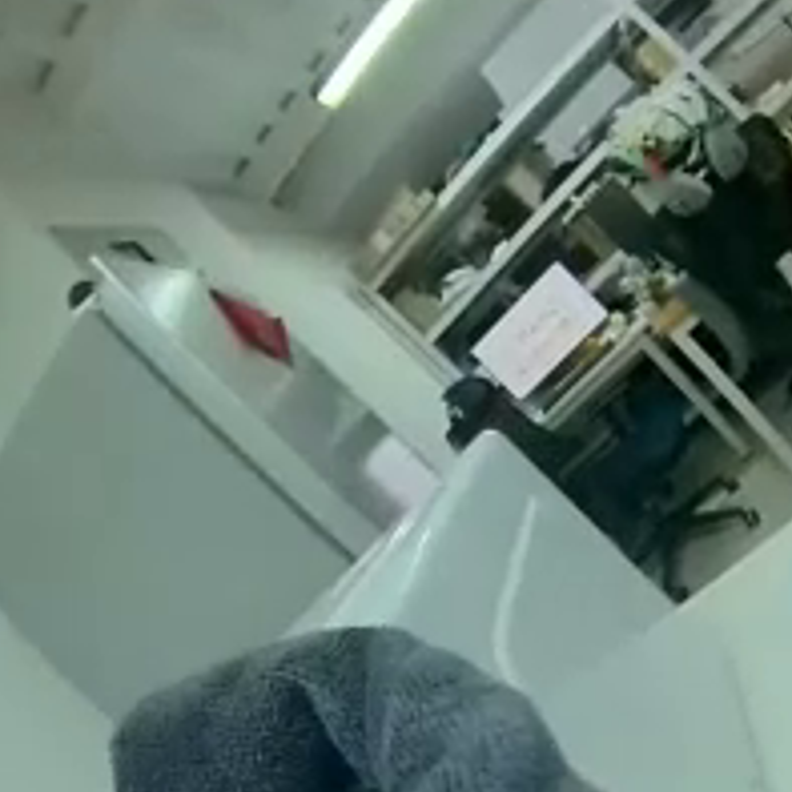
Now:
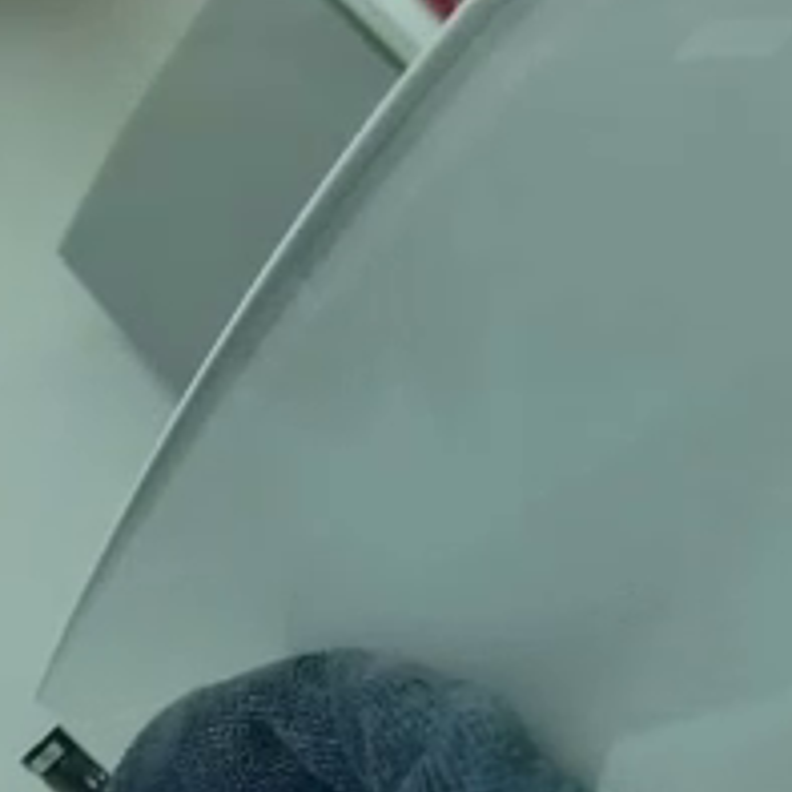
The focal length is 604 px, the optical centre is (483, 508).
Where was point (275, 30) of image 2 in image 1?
[112, 383]
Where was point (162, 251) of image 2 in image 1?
[38, 557]
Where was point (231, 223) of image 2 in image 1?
[93, 539]
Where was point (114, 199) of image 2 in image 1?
out of view
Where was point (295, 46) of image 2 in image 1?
[130, 398]
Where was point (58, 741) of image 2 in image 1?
out of view
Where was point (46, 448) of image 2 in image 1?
out of view
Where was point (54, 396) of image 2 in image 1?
out of view
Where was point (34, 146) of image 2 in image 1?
out of view
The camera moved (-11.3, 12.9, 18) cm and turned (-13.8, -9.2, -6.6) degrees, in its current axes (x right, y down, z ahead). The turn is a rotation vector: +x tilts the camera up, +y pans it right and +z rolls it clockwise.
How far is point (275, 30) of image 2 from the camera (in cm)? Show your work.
In image 1: (112, 383)
Lens distortion: too large to triangulate
Depth ≈ 53.4 cm
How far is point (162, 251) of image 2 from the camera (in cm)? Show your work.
In image 1: (38, 557)
Lens distortion: too large to triangulate
Depth ≈ 67.9 cm
